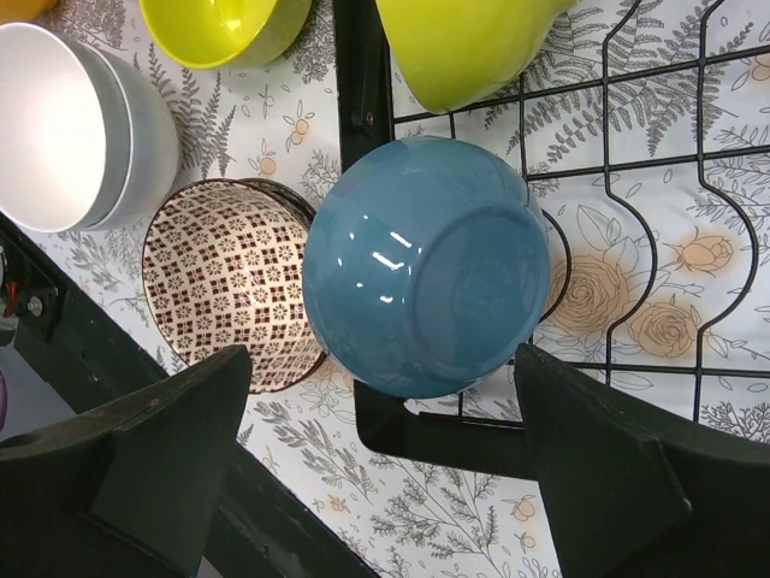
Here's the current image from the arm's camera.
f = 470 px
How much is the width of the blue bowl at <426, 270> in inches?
3.9 inches

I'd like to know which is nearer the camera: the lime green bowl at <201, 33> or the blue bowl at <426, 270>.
the blue bowl

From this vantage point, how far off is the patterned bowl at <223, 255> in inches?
11.5 inches

